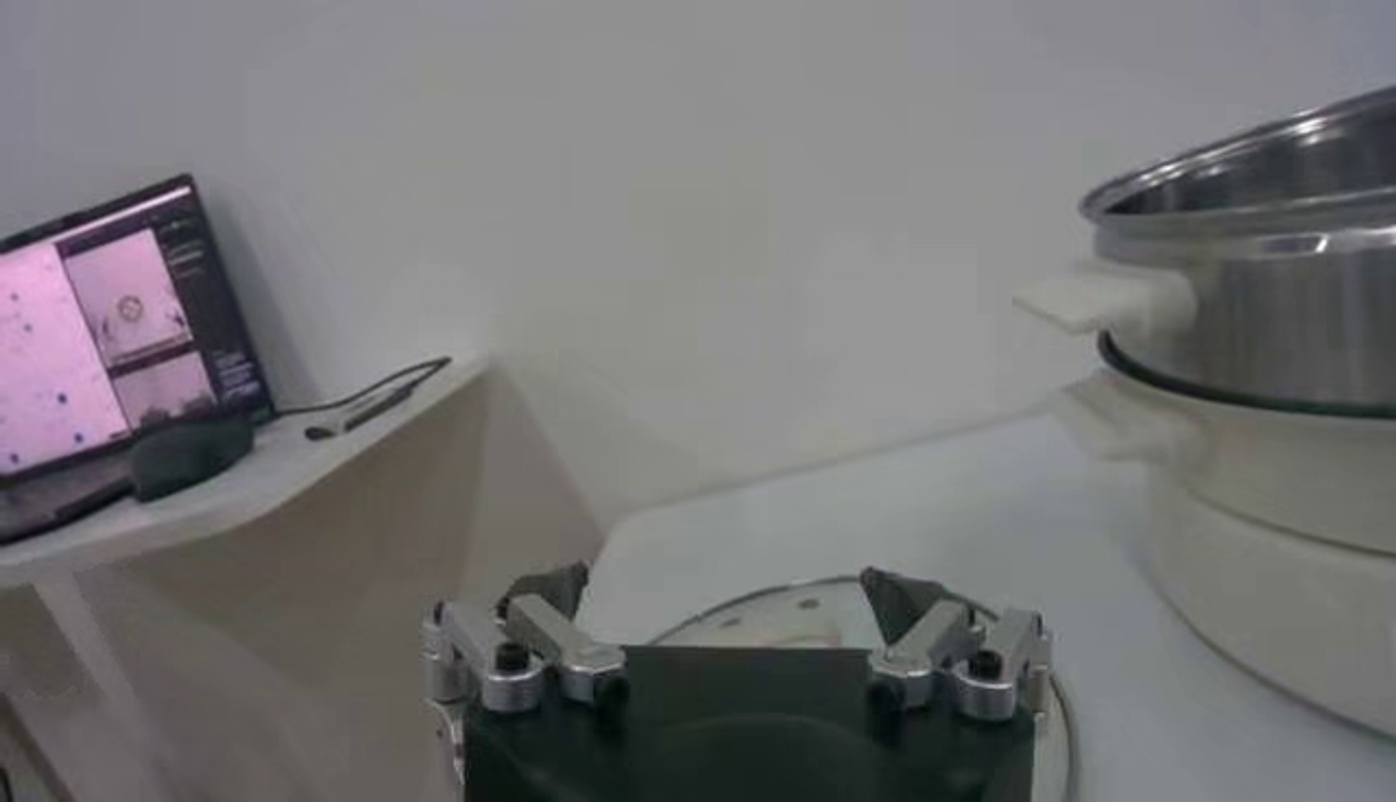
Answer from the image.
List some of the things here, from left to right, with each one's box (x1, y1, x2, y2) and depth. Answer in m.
laptop: [0, 177, 275, 543]; 0.748 m
white electric steamer pot: [1016, 89, 1396, 734]; 0.258 m

